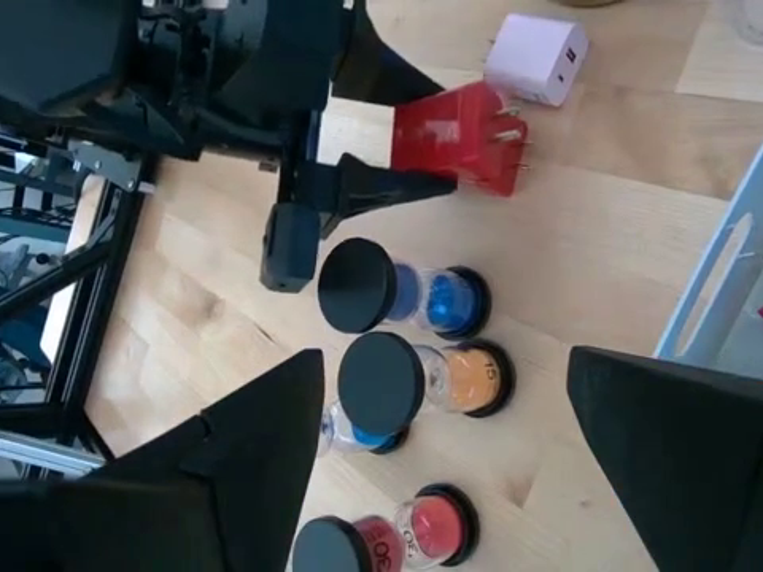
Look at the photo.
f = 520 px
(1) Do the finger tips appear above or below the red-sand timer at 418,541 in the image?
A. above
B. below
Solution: A
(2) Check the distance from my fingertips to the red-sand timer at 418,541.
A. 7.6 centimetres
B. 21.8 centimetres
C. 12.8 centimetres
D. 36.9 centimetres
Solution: B
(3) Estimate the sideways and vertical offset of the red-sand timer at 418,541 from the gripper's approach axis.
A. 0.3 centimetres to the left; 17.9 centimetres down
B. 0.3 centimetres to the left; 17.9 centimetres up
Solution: A
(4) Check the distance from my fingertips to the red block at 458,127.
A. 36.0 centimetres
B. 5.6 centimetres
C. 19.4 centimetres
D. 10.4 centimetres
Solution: C
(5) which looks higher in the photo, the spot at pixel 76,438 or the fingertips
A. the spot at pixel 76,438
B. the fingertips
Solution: B
